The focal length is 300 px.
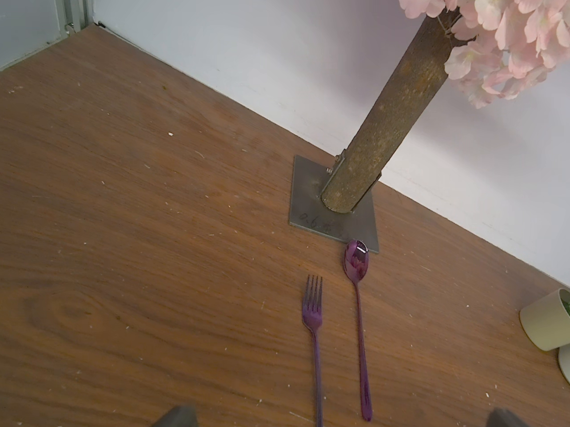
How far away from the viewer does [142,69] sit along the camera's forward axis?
54.0 centimetres

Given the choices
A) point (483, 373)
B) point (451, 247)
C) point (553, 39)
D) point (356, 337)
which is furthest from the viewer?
point (451, 247)

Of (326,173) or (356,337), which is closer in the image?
(356,337)

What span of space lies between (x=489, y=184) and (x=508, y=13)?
454mm

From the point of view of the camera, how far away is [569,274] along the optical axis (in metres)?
0.66

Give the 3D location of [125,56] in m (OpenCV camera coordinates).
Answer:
(-0.237, -0.222, 0.539)

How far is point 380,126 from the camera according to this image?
354 mm

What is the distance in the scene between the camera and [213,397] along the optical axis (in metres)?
0.27

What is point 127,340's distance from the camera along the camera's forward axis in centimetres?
27.9

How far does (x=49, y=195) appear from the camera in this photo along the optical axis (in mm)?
348

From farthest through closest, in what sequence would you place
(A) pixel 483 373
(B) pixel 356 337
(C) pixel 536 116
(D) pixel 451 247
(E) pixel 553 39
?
(D) pixel 451 247 > (C) pixel 536 116 > (A) pixel 483 373 > (B) pixel 356 337 > (E) pixel 553 39

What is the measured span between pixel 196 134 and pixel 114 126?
0.321ft

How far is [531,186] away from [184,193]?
648 millimetres

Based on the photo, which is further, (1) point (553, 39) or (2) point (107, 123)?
(2) point (107, 123)

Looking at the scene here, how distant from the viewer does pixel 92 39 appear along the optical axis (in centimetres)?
53.2

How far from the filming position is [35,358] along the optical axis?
0.25 meters

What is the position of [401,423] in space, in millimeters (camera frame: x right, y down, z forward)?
(132, 224, 303)

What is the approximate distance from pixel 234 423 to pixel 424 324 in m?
0.29

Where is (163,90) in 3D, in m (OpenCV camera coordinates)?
(-0.182, -0.175, 0.529)

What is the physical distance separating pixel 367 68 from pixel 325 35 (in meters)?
0.08

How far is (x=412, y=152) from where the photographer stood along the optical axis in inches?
21.99

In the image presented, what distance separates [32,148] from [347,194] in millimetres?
362

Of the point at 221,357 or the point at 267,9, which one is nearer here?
the point at 221,357
